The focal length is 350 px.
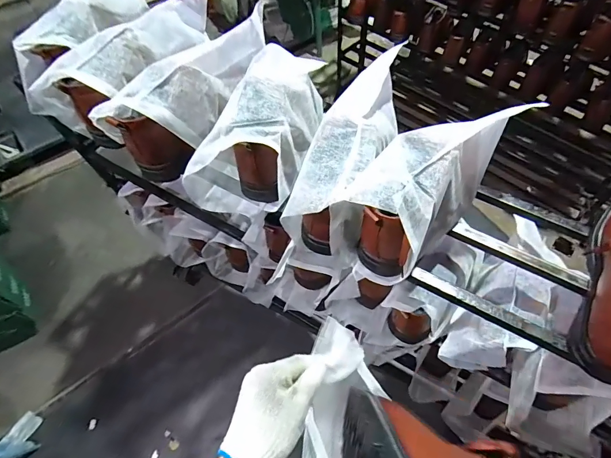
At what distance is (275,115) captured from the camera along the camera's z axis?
1.754 ft

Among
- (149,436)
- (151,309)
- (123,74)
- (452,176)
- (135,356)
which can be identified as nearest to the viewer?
(452,176)

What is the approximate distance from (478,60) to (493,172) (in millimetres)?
914

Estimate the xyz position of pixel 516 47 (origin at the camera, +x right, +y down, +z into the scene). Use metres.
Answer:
(0.912, -0.782, 1.444)

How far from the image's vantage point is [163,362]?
5.151 ft

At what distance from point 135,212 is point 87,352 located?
94.8 cm

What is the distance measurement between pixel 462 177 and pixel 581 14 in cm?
142.8

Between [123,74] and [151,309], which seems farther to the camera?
[151,309]

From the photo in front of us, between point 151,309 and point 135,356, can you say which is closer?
point 135,356

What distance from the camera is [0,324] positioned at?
1517 mm

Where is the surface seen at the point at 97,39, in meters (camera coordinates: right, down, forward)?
(-0.351, -0.323, 0.643)

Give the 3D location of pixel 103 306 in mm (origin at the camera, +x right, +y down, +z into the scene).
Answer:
(-928, 364, 1753)

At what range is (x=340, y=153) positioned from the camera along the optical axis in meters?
0.473

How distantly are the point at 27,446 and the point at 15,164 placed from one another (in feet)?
4.681

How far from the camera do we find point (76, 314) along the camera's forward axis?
171.6 cm

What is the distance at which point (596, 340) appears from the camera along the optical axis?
16.18 inches

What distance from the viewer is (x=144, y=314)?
1.827 m

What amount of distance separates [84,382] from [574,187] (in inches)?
105.08

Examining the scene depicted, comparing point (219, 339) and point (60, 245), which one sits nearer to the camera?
point (219, 339)

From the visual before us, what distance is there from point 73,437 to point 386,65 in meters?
1.712

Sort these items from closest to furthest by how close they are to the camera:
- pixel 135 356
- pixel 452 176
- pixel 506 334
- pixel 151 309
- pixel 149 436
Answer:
pixel 452 176 < pixel 506 334 < pixel 149 436 < pixel 135 356 < pixel 151 309

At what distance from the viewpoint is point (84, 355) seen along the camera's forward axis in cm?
169.7

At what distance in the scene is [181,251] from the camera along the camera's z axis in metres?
1.121
